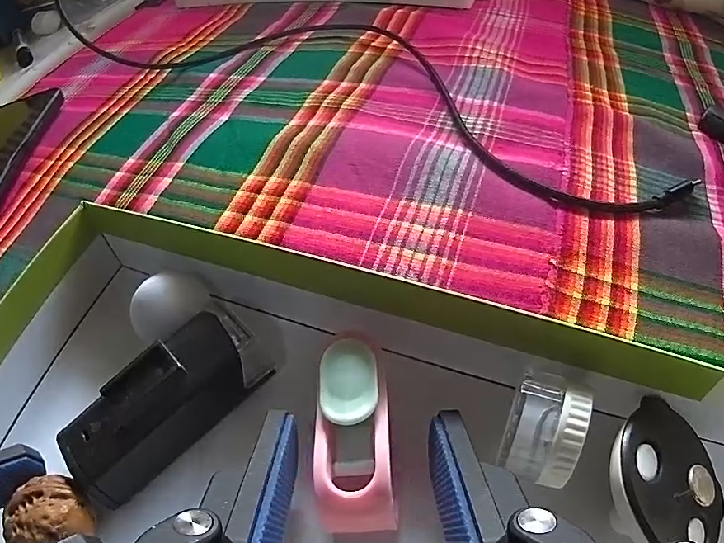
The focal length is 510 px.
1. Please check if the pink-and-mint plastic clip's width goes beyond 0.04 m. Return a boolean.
false
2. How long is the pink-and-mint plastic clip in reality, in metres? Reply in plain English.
End to end, the pink-and-mint plastic clip spans about 0.049 m.
